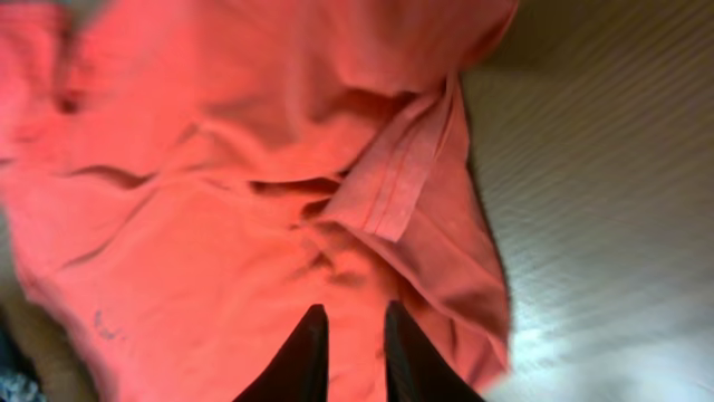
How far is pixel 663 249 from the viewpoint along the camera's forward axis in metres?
0.159

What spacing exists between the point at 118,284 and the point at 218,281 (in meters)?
0.150

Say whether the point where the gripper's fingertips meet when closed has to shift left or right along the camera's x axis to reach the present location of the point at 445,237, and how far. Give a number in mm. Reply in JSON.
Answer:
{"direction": "right", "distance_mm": 48}

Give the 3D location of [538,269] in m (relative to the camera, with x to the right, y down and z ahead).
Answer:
(0.094, 0.036, 0.184)

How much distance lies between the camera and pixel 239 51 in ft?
0.764

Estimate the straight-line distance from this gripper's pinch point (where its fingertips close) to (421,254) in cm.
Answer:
10.0

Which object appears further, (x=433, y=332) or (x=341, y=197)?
(x=433, y=332)

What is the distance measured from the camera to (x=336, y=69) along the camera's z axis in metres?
0.201

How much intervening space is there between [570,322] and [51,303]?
1.866ft

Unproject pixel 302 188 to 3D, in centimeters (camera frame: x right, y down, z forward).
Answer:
(-3.1, -0.7, 22.2)

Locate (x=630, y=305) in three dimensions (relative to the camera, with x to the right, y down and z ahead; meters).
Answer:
(0.131, 0.050, 0.169)

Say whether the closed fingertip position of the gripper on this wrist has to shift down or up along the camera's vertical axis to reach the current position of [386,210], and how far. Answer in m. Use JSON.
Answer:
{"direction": "up", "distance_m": 0.029}

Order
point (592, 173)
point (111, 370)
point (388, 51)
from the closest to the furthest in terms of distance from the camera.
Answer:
point (592, 173) → point (388, 51) → point (111, 370)

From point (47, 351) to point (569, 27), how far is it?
0.682 meters

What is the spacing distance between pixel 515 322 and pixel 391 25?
170 mm

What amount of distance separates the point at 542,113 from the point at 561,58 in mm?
24

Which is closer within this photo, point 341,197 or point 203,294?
point 341,197

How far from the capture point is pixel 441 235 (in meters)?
0.188

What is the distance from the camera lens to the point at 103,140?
1.080 feet

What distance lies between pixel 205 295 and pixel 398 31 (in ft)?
0.854

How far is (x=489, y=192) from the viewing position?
18.7 centimetres

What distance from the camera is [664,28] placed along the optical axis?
143 millimetres

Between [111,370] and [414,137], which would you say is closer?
[414,137]

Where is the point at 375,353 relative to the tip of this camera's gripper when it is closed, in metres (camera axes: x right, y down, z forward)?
(0.015, 0.069, 0.149)

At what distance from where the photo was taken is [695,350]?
6.37 inches

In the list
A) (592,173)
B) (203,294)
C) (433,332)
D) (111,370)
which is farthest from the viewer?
(111,370)

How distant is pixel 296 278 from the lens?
0.261 metres
